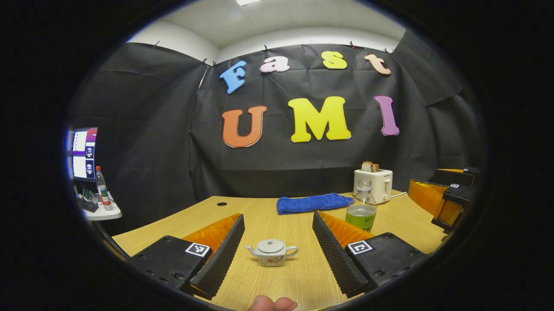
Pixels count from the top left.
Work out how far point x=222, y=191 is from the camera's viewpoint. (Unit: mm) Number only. 827
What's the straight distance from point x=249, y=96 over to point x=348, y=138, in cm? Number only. 70
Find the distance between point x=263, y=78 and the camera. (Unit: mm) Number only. 833
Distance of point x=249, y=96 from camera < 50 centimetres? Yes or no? No.
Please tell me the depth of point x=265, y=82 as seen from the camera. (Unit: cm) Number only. 83
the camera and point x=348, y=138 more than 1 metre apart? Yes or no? No.
